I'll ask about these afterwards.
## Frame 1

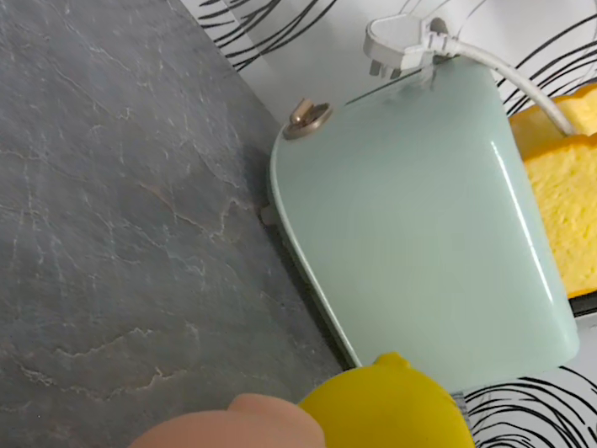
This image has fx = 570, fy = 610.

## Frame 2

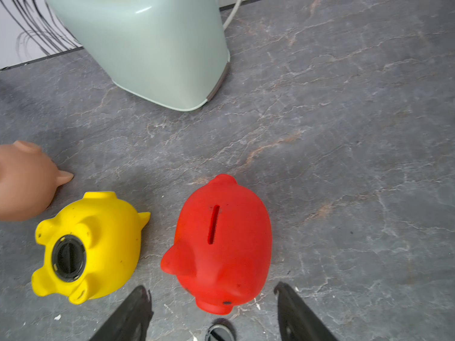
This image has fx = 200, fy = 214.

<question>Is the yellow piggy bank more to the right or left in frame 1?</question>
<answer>Right</answer>
